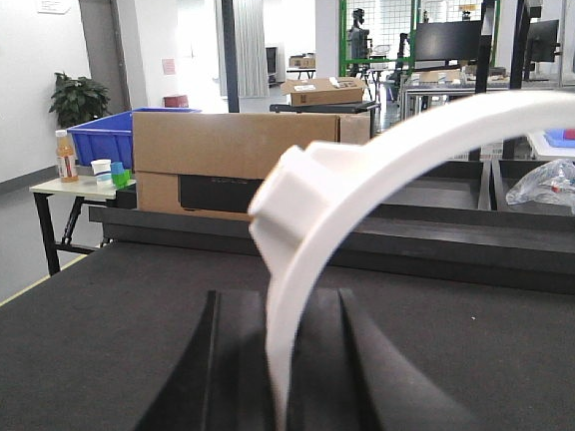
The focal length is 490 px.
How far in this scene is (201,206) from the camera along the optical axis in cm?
106.6

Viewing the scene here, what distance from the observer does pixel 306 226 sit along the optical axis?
0.294ft

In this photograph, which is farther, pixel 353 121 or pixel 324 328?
pixel 353 121

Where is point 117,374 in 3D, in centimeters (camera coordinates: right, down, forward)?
(-23.5, 21.9, 69.7)

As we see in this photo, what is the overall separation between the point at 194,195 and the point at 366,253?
388 millimetres

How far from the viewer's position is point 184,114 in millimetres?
1002

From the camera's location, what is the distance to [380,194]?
8.9cm

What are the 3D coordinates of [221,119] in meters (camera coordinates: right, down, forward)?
(-0.134, -0.194, 0.992)

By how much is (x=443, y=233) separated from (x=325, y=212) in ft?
3.572

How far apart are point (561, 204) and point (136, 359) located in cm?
125.9

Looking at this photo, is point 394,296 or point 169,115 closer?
point 394,296

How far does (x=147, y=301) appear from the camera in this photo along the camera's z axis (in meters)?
0.884

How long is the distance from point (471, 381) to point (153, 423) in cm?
66.4

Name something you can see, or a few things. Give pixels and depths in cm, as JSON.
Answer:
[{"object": "bottle", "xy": [64, 153], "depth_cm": 181.1}, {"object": "small side table", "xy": [70, 188], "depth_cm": 177.1}, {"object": "blue bin", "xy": [104, 137], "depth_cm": 183.1}, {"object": "thicker collar", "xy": [298, 199], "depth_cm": 9.0}]

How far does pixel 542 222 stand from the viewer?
1.123 m

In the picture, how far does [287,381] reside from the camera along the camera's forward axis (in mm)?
84

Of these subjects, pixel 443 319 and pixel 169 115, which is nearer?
pixel 443 319

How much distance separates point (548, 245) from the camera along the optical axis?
1.036m
